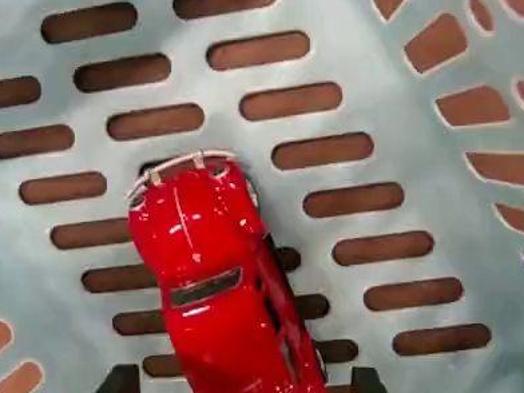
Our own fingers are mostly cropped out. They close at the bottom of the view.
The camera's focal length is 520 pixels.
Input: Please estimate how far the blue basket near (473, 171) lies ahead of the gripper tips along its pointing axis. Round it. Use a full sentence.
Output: Measured along the approach axis, the fingertips are short of the blue basket near (473, 171) by 1 in.
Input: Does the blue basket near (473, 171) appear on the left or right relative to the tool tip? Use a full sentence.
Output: With respect to the fingers, the blue basket near (473, 171) is located on the right.
